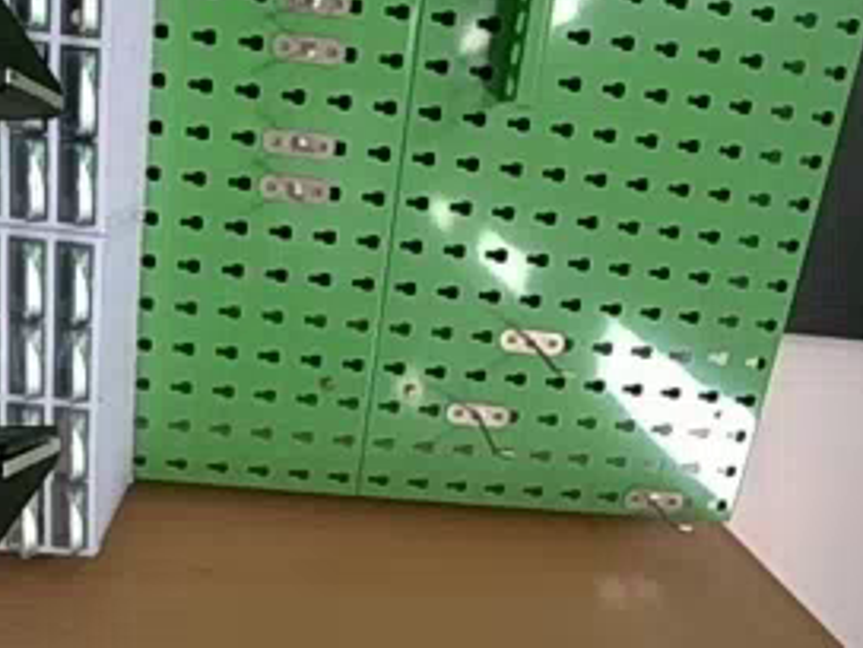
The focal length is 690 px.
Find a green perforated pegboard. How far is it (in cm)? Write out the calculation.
Position in the image: (579, 106)
Edges: (153, 167), (818, 203)
Size in pixels = sqrt((818 - 153)^2 + (203 - 167)^2) = 666 px
Physical size ≈ 79.7 cm
Distance = focal length * physical size / size in pixels = 690 * 79.7 / 666 = 82.6 cm
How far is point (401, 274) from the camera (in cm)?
82.8
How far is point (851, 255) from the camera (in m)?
0.966
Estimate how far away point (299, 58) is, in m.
0.762
